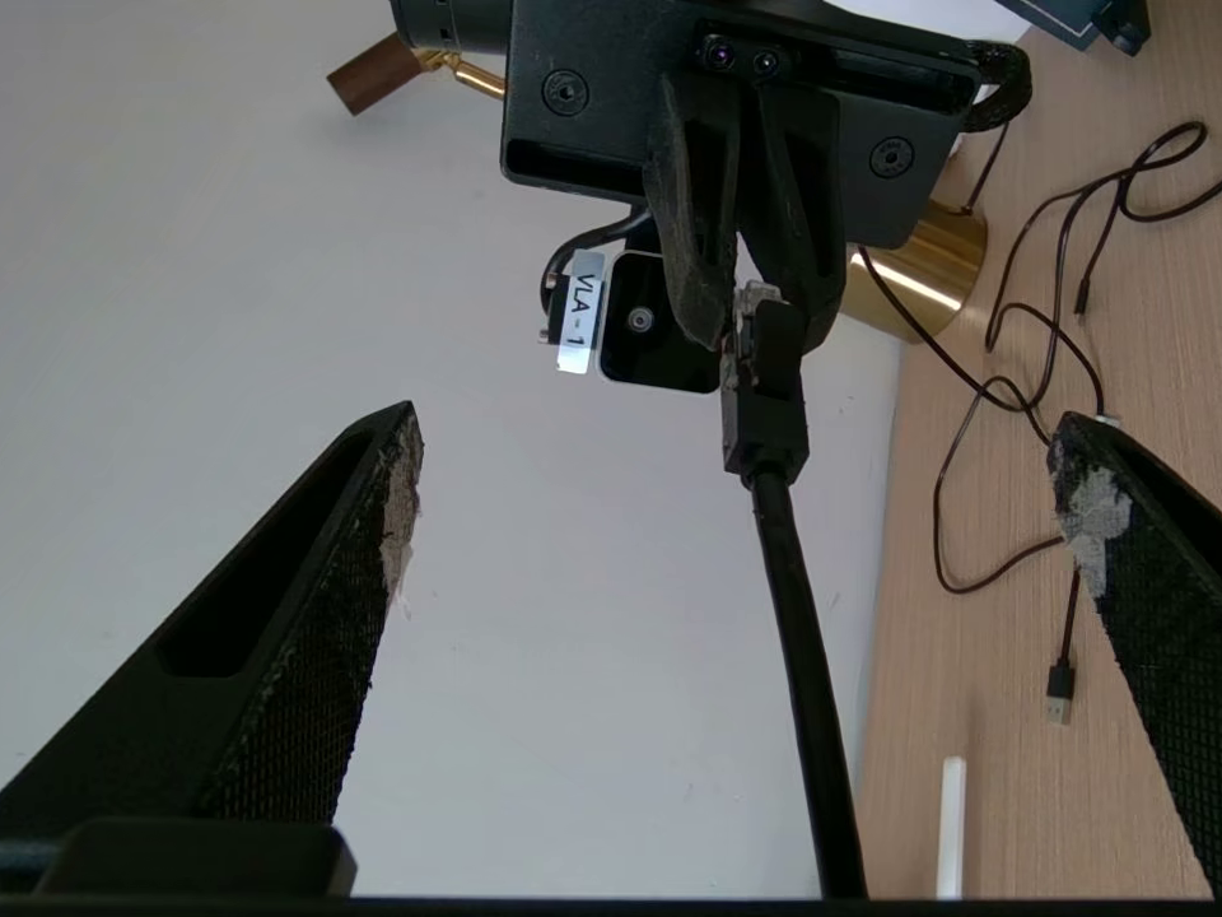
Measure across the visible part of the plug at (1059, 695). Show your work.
Real span ~ 3.4 cm
Opposite edges: (1056, 724), (1064, 658)
Apparent span = sqrt((1064 - 1056)**2 + (724 - 658)**2) = 66 px
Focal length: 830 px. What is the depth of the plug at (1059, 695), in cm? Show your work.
Distance = focal length * real span / apparent span = 830 * 3.4 / 66 = 42.8 cm
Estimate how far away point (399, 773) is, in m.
0.476
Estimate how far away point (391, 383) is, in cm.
57.7
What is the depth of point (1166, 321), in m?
0.452
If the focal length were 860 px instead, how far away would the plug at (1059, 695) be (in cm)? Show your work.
Distance = focal length * real span / apparent span = 860 * 3.4 / 66 = 44.3 cm
